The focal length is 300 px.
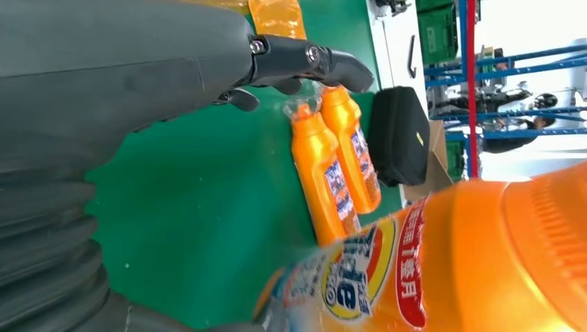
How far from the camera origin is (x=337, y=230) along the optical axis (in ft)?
1.501

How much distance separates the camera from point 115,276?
244 mm

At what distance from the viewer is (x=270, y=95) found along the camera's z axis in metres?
0.428

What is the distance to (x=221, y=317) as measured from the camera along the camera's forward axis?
0.333 metres
